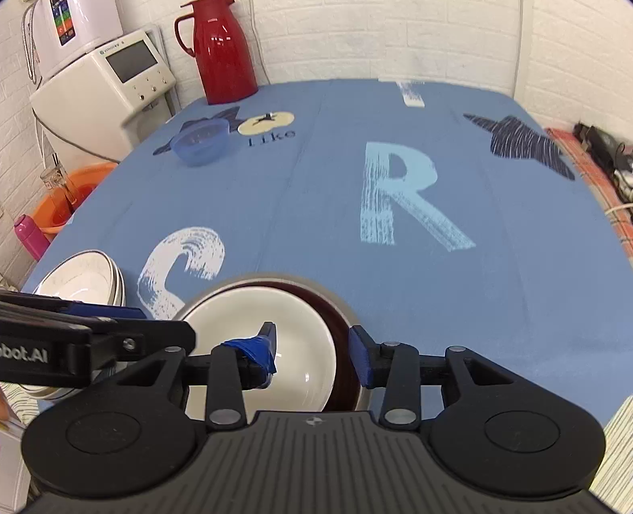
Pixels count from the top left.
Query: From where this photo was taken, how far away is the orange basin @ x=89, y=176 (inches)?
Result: 28.5 inches
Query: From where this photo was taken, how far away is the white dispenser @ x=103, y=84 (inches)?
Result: 19.9 inches
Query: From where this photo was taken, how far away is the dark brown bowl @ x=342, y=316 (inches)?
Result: 6.5 inches
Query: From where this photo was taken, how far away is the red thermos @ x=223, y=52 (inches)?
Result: 22.4 inches
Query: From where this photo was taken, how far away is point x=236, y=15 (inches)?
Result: 22.4 inches
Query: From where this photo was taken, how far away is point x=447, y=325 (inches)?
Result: 8.7 inches
